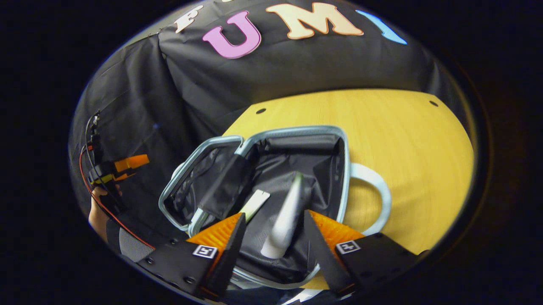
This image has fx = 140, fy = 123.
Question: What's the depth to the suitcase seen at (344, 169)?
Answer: 186mm

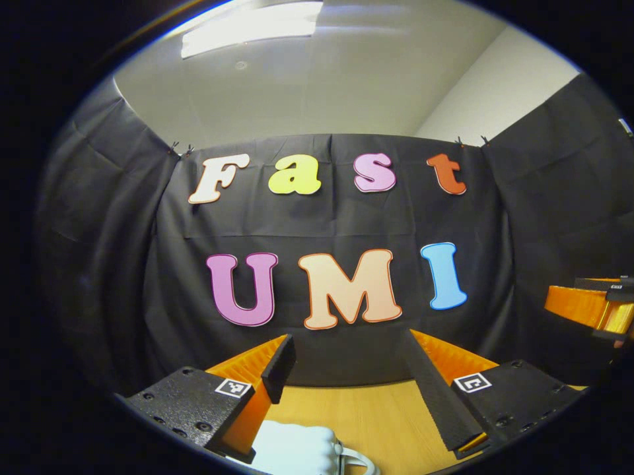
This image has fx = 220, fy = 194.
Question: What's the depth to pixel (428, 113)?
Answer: 1600mm

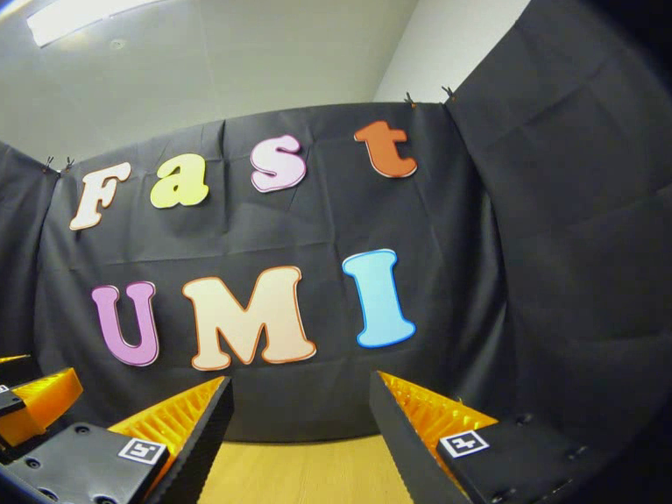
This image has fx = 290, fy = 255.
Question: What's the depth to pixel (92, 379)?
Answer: 578mm

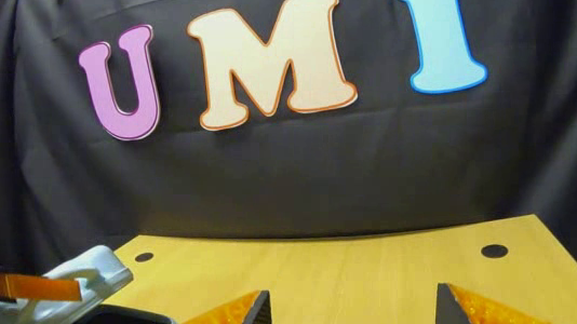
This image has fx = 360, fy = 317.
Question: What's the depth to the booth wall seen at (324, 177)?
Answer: 756mm

